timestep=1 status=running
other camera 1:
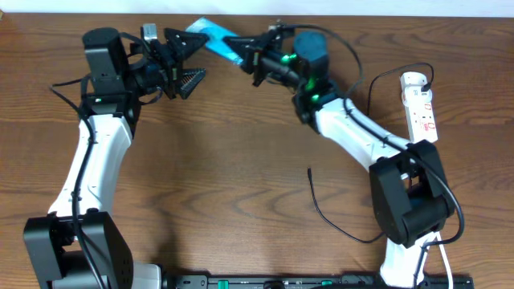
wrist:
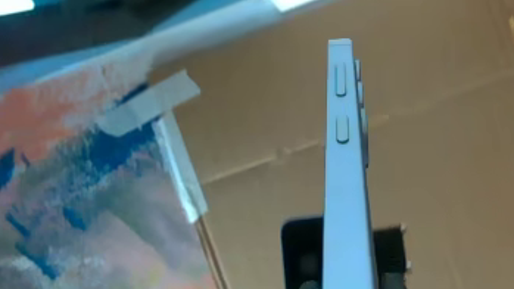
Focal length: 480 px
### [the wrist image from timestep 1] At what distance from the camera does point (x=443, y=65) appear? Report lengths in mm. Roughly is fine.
723 mm

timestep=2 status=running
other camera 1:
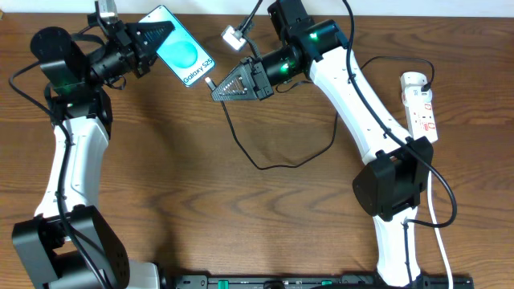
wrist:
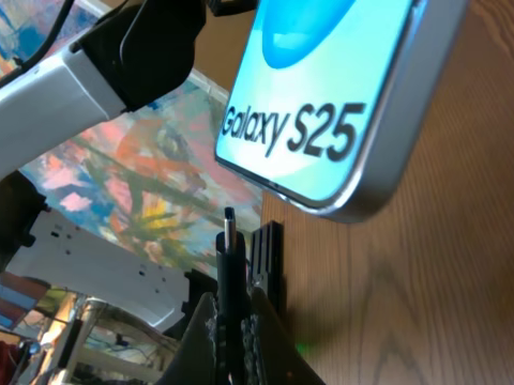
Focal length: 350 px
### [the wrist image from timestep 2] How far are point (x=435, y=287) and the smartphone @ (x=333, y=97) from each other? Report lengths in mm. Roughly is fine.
374 mm

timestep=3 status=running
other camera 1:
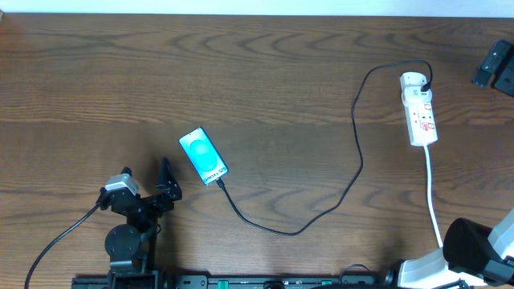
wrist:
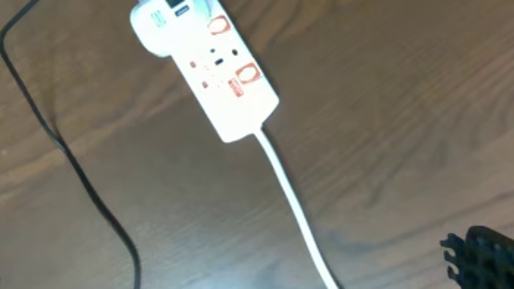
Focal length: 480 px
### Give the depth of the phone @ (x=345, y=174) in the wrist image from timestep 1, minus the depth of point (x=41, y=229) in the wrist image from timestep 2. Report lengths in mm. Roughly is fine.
-236 mm

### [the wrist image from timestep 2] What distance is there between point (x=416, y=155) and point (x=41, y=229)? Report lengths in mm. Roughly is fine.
454 mm

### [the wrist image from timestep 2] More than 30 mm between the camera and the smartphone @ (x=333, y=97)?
yes

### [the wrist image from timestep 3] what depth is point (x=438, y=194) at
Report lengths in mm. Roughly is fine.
468 mm

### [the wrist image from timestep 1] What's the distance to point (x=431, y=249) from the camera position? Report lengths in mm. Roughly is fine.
738 mm

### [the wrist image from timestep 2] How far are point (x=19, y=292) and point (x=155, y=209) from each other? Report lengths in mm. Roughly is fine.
1023 mm

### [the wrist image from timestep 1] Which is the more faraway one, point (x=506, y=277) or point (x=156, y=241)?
point (x=156, y=241)

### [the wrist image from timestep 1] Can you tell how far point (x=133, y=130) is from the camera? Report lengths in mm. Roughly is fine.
856 mm

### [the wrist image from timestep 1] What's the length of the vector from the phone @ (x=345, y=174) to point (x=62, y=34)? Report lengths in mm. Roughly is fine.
879 mm

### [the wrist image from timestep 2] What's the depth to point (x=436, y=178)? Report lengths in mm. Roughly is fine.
432 mm

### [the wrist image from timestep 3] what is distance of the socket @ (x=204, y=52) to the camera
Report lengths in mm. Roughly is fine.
436 mm

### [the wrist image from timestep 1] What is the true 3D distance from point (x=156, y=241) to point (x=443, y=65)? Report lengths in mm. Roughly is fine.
562 mm

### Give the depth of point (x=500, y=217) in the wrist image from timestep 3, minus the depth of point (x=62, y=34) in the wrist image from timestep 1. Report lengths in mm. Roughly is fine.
-413 mm

